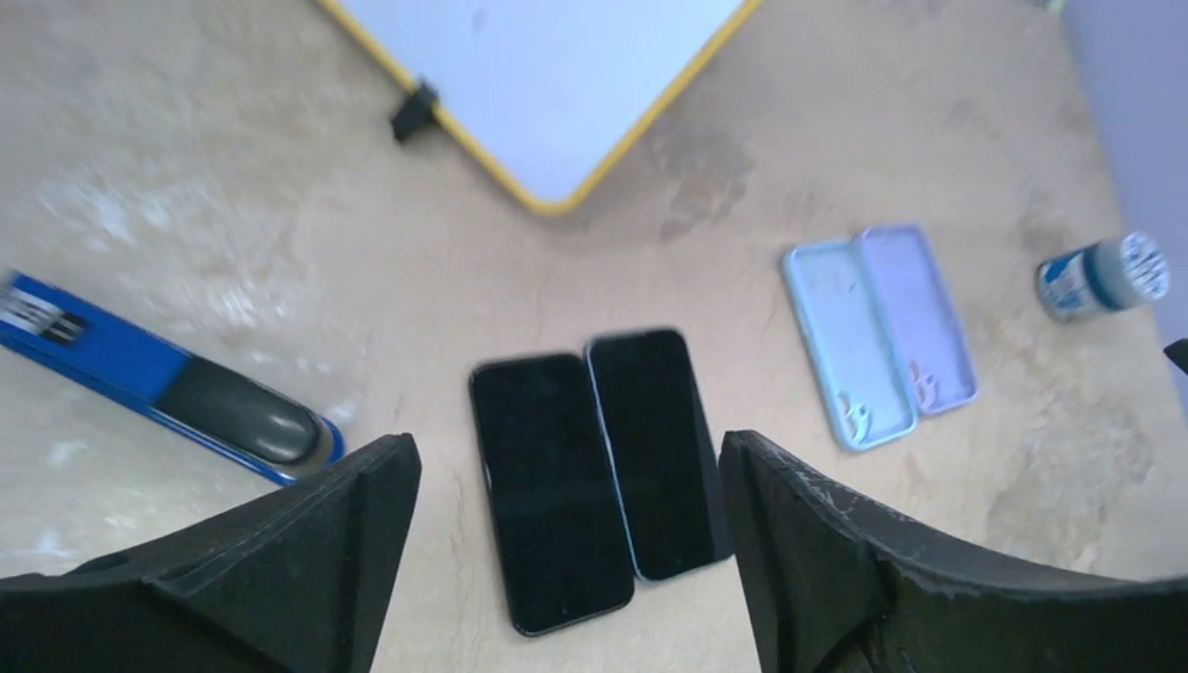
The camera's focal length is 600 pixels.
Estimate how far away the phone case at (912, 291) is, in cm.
48.2
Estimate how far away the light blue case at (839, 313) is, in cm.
44.4
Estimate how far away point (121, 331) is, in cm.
24.2
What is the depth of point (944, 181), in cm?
54.3
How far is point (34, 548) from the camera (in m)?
0.25
